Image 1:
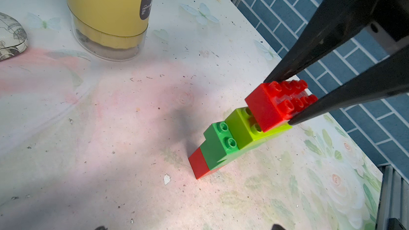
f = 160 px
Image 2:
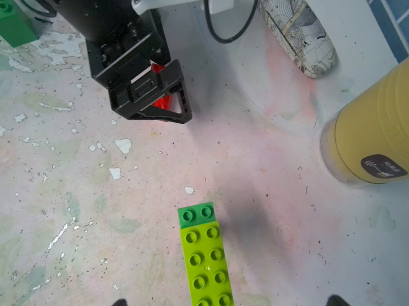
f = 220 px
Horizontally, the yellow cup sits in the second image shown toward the right.
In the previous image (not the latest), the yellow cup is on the left.
